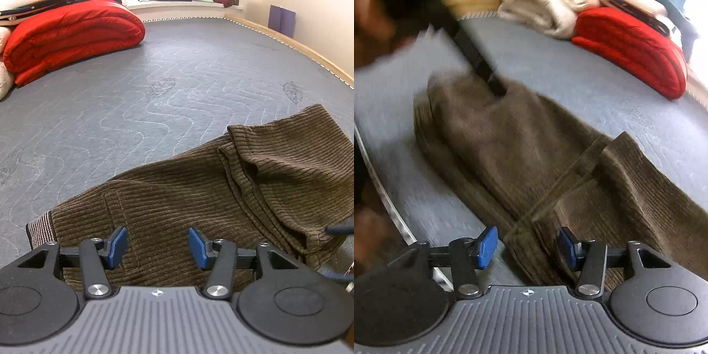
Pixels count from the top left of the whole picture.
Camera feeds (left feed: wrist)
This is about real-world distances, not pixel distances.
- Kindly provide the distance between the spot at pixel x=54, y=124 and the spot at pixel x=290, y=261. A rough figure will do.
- 49cm.
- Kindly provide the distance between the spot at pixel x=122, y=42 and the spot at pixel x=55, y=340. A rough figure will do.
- 87cm.
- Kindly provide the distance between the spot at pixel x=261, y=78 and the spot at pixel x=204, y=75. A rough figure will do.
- 19cm.
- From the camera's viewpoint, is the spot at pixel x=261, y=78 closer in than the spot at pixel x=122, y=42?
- Yes.
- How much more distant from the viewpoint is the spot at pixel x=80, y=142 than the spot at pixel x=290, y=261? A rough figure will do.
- 29cm.
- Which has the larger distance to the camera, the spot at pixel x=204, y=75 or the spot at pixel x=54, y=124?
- The spot at pixel x=204, y=75.
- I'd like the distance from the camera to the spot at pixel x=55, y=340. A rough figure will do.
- 3cm.
